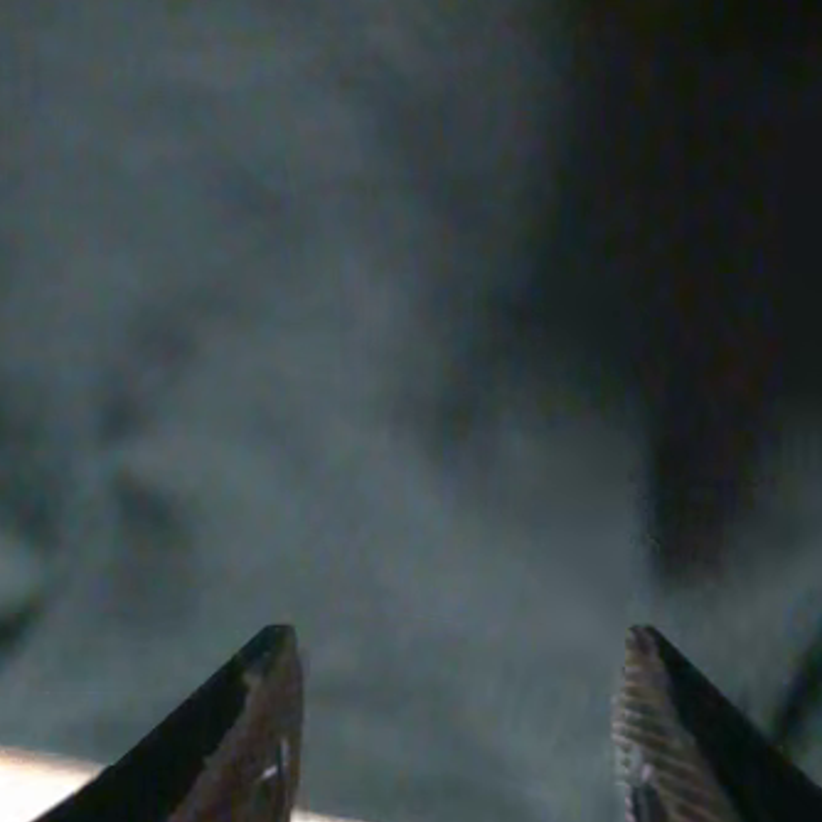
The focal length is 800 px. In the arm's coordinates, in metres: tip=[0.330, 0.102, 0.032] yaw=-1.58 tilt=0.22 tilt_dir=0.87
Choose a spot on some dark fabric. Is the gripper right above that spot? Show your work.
Dark fabric: at (417, 328)
Going straight down, the gripper lands at: (506, 528)
Offset right in the picture ≈ -0.015 m
Offset up in the picture ≈ 0.034 m
Picture right, in the arm's axes = (cos(yaw), sin(yaw)) = (cos(-1.58), sin(-1.58)) = (-0.009, -1.000)
Picture up, in the arm's axes = (-sin(yaw), cos(yaw)) = (1.000, -0.009)
Move = offset right * picture right + offset up * picture up = -0.015 * (-0.009, -1.000) + 0.034 * (1.000, -0.009) = (0.034, 0.015) m
New position = tip + move = (0.330, 0.102) + (0.034, 0.015) = (0.364, 0.117) m
Distance to move = sqrt(0.034^2 + 0.015^2) = 0.037 m
Lined up (within 0.02 m)? 0.037 >= 0.02, so no
